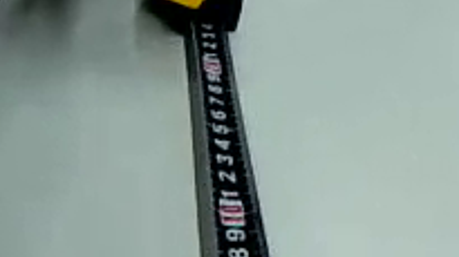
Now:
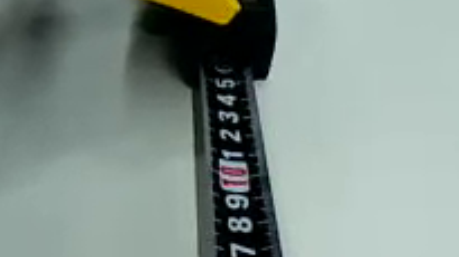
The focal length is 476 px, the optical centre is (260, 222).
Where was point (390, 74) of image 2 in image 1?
[326, 34]
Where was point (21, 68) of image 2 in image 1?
[49, 25]
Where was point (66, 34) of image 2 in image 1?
[80, 0]
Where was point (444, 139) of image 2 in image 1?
[363, 75]
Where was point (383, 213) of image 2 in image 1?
[317, 116]
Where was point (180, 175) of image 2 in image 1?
[176, 92]
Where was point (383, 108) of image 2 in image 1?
[320, 55]
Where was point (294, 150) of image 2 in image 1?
[255, 79]
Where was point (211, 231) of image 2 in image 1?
[200, 119]
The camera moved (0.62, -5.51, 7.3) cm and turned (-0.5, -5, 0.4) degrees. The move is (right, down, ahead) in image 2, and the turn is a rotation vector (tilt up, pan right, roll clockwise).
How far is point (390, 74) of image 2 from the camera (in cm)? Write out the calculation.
In image 1: (326, 34)
Lens distortion: too large to triangulate
Estimated depth ~ 20.6 cm
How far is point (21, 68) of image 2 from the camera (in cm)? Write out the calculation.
In image 1: (49, 25)
Lens distortion: too large to triangulate
Estimated depth ~ 21.9 cm
